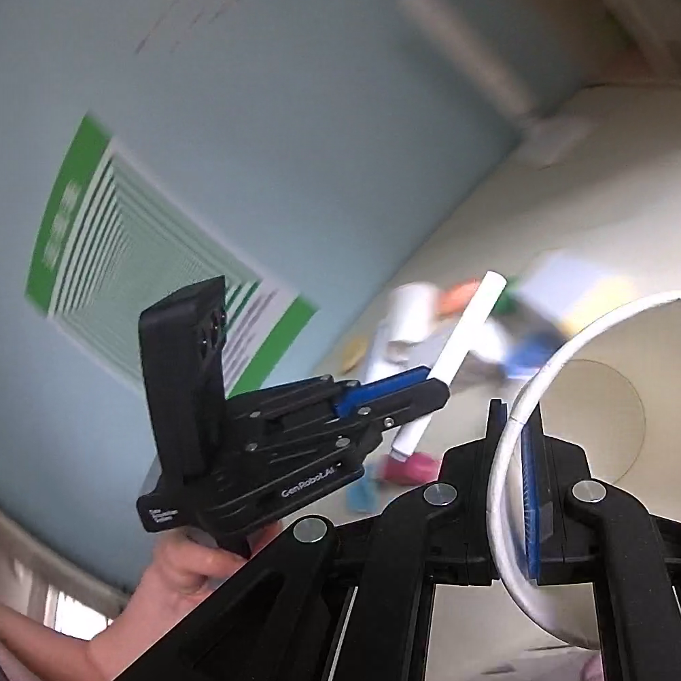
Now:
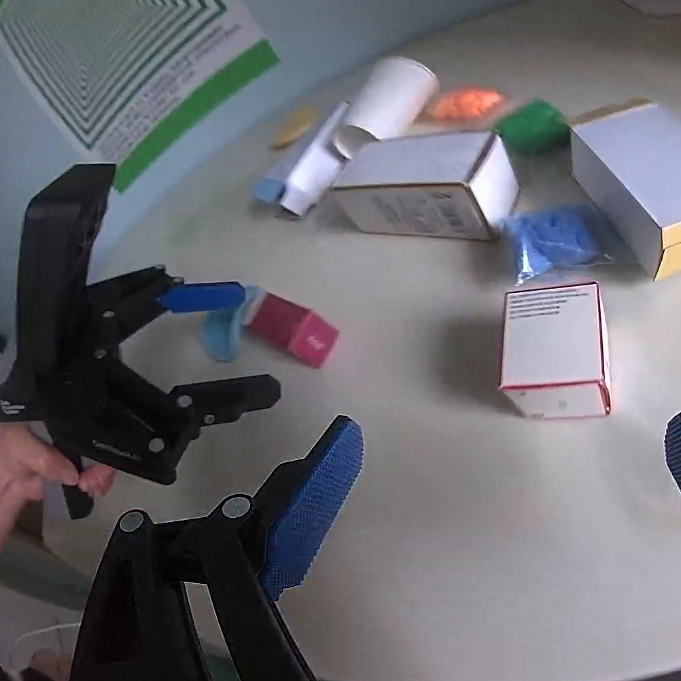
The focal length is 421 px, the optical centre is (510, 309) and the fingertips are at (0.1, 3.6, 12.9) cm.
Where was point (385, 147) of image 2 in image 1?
[424, 346]
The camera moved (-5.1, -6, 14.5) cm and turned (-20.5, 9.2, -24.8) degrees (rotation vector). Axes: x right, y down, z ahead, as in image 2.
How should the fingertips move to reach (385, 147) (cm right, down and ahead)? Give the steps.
In image 1: (424, 346)
Lens distortion: too large to triangulate
Depth by eye ≈ 25.3 cm
Right of the camera ≈ -8.2 cm
Down from the camera ≈ -10.6 cm
From the fingertips = (right, down, depth) − fingertips = (-8.2, -10.6, 25.3) − (0.1, 3.6, 12.9) = (-8.3, -14.2, 12.4) cm
Would closing now pinch that exact spot? no
